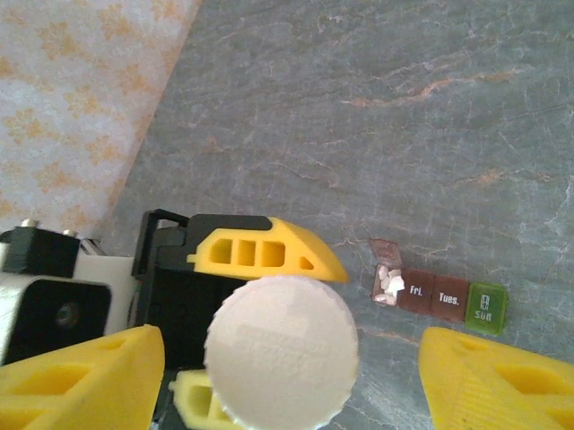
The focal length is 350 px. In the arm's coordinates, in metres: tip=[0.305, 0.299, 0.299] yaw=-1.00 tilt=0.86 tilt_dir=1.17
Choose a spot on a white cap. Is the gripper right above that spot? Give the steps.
White cap: pixel (282, 345)
Where the gripper would land: (292, 343)
Error right in the image ≈ -0.003 m
Error up in the image ≈ -0.001 m
Image right, in the arm's axes = (cos(yaw), sin(yaw)) = (cos(-1.00), sin(-1.00)) = (0.540, -0.841)
Image up, in the arm's axes = (-sin(yaw), cos(yaw)) = (0.841, 0.540)
Move = error right × image right + error up × image up = -0.003 × (0.540, -0.841) + (-0.001) × (0.841, 0.540) = (-0.002, 0.002) m
Goal = tip + move = (0.305, 0.299) + (-0.002, 0.002) = (0.303, 0.301) m
Length of the move = √((-0.002)² + 0.002²) = 0.003 m
Lined up (within 0.02 m)? 0.003 < 0.02, so yes
